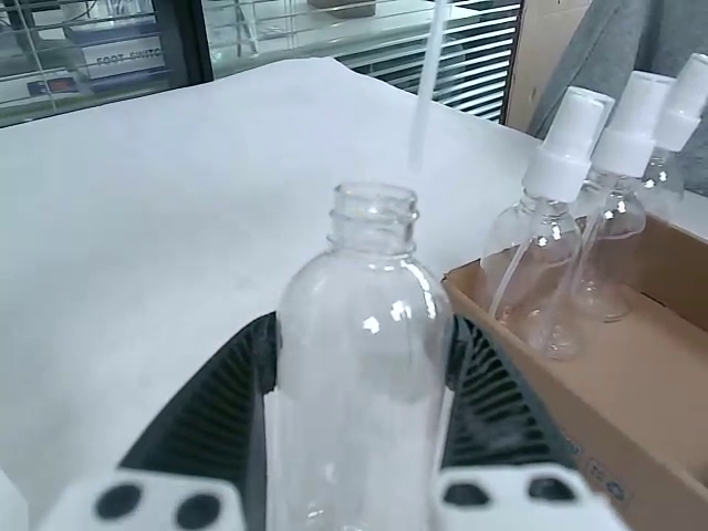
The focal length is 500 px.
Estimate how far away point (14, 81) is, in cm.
66.5
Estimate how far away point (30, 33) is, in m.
0.648
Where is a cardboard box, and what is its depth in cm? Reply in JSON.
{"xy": [627, 403], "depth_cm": 26.4}
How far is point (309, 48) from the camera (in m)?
0.833
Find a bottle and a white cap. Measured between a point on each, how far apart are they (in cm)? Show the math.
Bottle: at (532, 248), depth ~ 22.7 cm
White cap: at (559, 168), depth ~ 20.3 cm
Difference across the image ~ 3.2 cm
Depth difference = 22.7 - 20.3 = 2.4 cm
Straight-line distance = sqrt(difference across the image**2 + depth difference**2) = sqrt(3.2**2 + 2.4**2) = 4.0 cm
